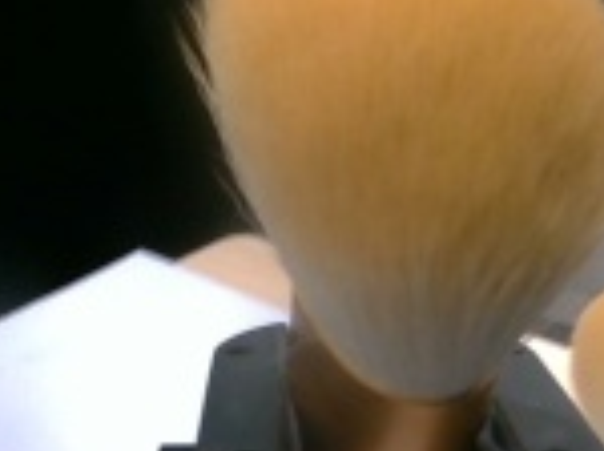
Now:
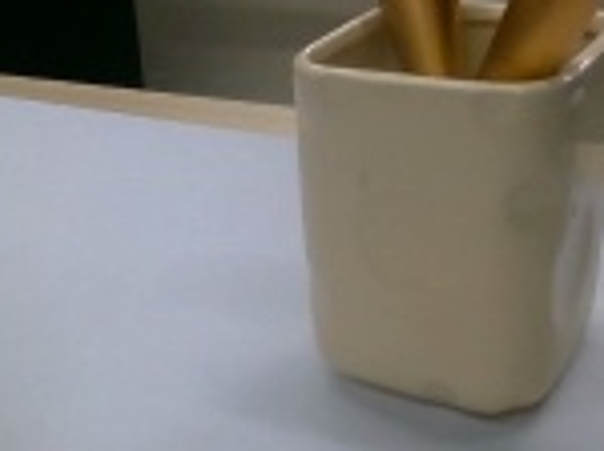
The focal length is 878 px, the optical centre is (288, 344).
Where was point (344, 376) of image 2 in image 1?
out of view
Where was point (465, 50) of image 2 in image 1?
out of view
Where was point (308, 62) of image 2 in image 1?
out of view
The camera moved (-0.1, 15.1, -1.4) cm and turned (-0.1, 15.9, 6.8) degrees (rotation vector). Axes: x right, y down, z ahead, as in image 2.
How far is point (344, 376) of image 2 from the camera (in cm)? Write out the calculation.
Match in image 1: out of view, so can't triangulate
Depth ≈ 30.5 cm
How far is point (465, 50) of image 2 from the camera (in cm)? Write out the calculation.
Match in image 1: out of view, so can't triangulate
Depth ≈ 28.9 cm
